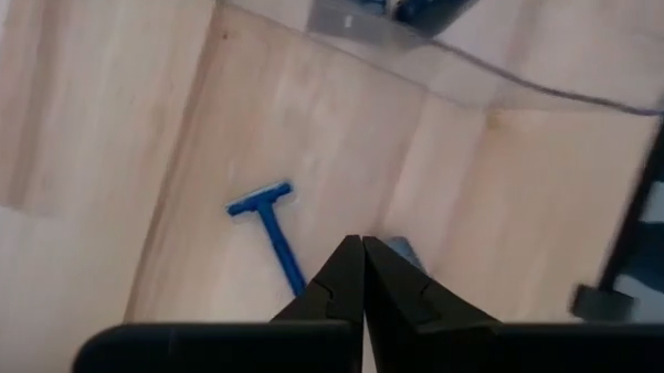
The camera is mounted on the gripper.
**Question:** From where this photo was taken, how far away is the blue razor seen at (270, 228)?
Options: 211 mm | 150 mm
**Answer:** 211 mm

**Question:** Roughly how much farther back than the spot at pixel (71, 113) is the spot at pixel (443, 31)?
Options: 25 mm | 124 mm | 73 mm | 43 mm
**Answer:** 43 mm

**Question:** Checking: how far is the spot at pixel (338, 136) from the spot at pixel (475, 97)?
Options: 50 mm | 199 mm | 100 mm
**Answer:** 100 mm

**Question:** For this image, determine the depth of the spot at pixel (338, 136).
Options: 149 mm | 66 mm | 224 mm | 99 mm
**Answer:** 224 mm

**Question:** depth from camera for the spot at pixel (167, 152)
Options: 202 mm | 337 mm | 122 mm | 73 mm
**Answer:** 202 mm

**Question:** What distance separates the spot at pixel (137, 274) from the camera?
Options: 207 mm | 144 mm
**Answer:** 207 mm

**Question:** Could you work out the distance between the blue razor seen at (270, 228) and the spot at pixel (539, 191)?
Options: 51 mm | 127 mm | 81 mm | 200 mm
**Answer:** 200 mm

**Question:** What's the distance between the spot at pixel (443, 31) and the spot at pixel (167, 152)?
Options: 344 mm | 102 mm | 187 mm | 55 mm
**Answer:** 187 mm

